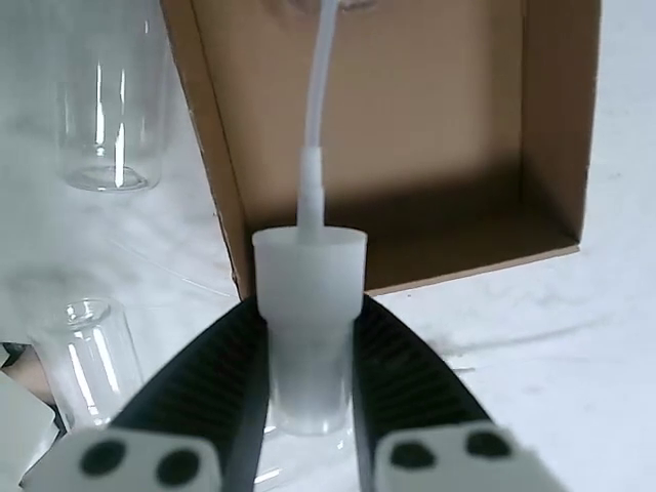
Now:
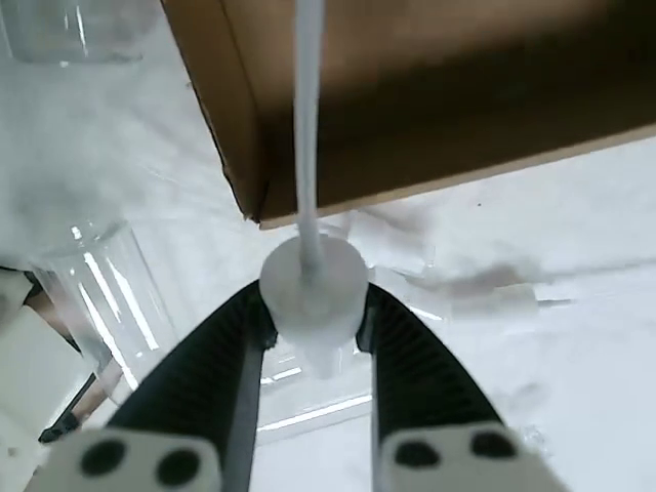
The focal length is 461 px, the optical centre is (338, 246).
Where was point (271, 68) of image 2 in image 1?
[259, 192]
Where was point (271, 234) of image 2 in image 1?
hidden
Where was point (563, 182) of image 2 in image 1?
[468, 280]
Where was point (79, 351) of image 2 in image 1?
[54, 418]
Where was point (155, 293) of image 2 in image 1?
[135, 365]
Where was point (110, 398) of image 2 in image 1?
hidden
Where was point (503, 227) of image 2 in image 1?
[426, 311]
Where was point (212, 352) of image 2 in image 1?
on the gripper
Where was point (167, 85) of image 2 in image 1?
[172, 198]
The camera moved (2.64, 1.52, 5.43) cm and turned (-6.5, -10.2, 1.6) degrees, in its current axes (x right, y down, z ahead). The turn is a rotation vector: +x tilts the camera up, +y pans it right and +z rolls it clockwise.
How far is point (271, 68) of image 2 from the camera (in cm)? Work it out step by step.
Same point in image 1: (259, 192)
Lens distortion: small
With the camera's turn undone = (259, 192) rotated by (6.5, 10.2, -1.6) degrees = (339, 140)
Shift in y = 140 - 68 = 72 px
Pixels from centre = 140 - 246 = -106 px
Depth = (focal length × move down - pixels from centre × move ahead) / shift = (461 × 1.52 - (-106) × 5.43) / 72 = (700.72 - (-575.58)) / 72 = 1276.3 / 72 = 17.7 cm
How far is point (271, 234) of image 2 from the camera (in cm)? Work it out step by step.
Same point in image 1: hidden, so can't triangulate
Depth by eye ≈ 21.5 cm
